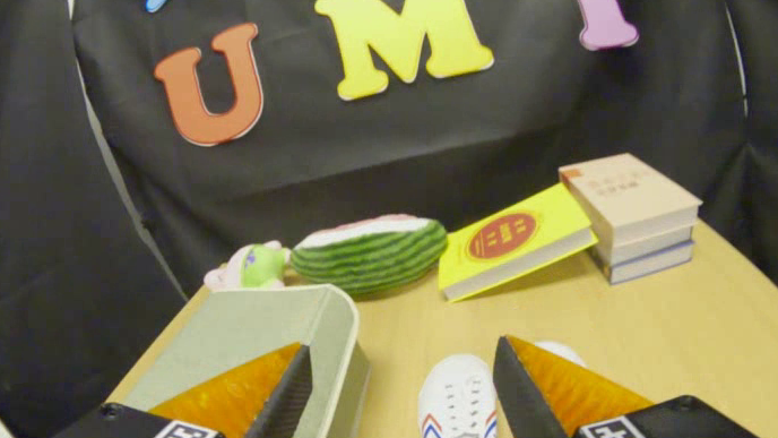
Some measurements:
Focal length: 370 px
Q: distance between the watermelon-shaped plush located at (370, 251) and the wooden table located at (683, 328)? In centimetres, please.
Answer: 52 cm.
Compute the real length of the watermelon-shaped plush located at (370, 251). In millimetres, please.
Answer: 292 mm.
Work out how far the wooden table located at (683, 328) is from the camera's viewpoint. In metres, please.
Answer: 0.36 m.
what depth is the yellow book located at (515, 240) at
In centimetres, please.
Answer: 59 cm.
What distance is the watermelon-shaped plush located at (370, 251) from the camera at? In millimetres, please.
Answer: 610 mm.
